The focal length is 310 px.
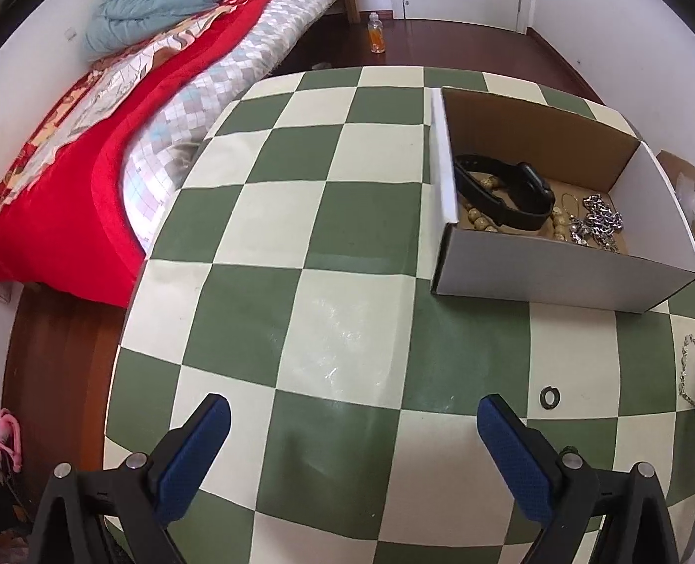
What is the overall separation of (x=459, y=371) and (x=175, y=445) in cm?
14.8

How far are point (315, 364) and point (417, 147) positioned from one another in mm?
196

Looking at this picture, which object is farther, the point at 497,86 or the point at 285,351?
the point at 497,86

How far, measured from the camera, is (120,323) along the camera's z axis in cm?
75.8

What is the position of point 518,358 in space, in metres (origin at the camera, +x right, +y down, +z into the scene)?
(0.103, 0.044, 0.158)

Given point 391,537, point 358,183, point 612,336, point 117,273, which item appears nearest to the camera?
point 391,537

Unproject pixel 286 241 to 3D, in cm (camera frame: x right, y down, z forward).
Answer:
(-4.4, -3.0, 21.8)

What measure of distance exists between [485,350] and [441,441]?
0.059 meters

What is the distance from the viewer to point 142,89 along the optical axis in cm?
33.6

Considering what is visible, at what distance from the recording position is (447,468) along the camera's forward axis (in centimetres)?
13.8

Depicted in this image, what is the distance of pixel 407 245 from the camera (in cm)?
20.1

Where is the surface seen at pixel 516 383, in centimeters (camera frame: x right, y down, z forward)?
(10.0, 5.8, 15.2)

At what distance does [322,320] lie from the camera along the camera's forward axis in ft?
0.613

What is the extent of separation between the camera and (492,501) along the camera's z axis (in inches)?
4.89

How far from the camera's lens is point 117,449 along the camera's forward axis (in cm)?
16.4

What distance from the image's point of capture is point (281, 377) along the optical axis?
175 millimetres

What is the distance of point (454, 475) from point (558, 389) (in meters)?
0.082

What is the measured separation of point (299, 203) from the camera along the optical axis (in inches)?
9.11

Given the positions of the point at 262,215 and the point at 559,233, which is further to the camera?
the point at 262,215

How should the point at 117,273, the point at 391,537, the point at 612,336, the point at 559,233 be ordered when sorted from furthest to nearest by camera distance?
the point at 117,273
the point at 559,233
the point at 612,336
the point at 391,537

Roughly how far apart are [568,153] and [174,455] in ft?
0.972

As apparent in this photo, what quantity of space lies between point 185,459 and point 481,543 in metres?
0.165

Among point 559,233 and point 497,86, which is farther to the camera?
point 497,86
